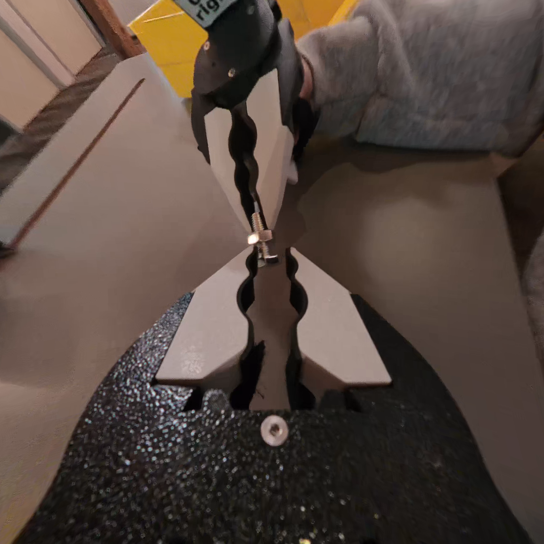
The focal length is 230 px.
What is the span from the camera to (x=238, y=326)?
79 mm

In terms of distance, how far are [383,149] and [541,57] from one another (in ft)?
0.362

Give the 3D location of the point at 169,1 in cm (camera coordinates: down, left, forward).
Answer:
(-43.5, 16.5, 36.8)

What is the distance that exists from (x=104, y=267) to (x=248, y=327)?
267mm

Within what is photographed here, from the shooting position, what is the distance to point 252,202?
0.165 metres

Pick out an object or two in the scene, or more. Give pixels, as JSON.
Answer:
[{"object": "small silver steel bolt", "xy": [263, 246]}]

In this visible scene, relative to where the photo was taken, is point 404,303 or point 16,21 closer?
point 404,303

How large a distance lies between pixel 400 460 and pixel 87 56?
18.294 ft

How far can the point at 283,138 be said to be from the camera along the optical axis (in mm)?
146

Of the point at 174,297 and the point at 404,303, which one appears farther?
the point at 174,297

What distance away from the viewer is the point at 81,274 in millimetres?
272

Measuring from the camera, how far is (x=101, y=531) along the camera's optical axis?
3.7cm

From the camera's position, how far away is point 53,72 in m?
3.071

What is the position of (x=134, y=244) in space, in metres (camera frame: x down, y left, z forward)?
(-0.033, 0.164, 0.272)

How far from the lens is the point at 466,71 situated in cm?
17.8

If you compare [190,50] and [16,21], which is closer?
[190,50]

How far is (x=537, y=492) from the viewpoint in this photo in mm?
110

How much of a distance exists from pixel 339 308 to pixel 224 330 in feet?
0.144
